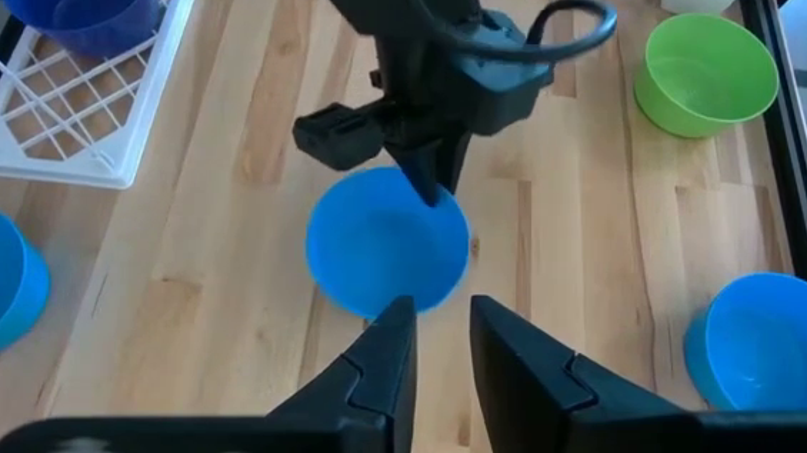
(1) remaining TCP advance to the blue mini bowl seen at x=0, y=267? Round it. Answer in a sentence.
Solution: The forward offset of the blue mini bowl seen at x=0, y=267 from the gripper's fingertips along the gripper's axis is 0.23 m.
(2) Check whether the blue mini bowl seen at x=0, y=267 lies right of the TCP. (Y/N)
Solution: N
